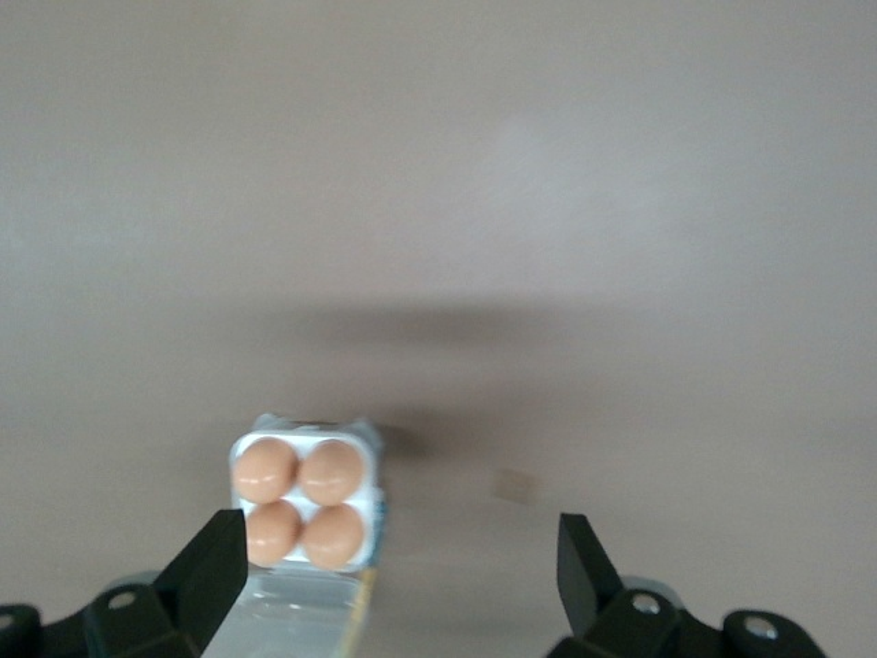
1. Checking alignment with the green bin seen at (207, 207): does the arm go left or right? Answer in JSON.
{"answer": null}
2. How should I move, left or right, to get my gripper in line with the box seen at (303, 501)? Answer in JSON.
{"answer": "left"}
